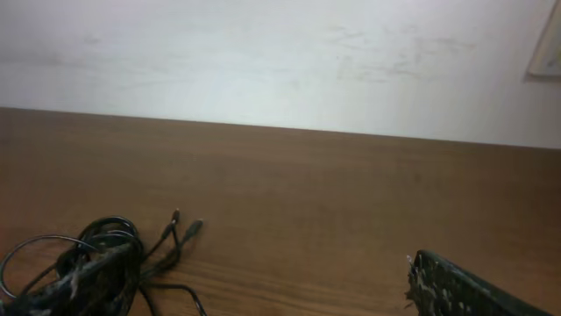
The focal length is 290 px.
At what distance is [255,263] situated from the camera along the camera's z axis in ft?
1.012

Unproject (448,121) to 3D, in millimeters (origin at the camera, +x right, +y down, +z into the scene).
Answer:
(345, -72, 573)

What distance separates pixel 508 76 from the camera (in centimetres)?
51.9

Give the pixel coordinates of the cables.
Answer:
(131, 232)

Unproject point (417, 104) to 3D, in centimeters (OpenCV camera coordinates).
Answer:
(28.1, -10.5, 56.9)

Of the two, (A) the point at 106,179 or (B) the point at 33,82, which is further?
(B) the point at 33,82

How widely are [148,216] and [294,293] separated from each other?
0.218 metres

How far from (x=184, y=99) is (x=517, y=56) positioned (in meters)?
0.660

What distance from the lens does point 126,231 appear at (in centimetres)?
32.6

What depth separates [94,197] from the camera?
0.410 m

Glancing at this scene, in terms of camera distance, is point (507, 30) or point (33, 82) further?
point (33, 82)

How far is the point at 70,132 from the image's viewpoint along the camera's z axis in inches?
24.08

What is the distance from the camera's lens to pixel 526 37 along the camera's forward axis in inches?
19.18

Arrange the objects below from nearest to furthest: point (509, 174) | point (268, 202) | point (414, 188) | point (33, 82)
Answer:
point (268, 202)
point (414, 188)
point (509, 174)
point (33, 82)

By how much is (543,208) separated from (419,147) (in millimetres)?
209

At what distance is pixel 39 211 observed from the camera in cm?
38.0

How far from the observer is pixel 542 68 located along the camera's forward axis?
49.9cm

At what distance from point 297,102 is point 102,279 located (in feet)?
1.844
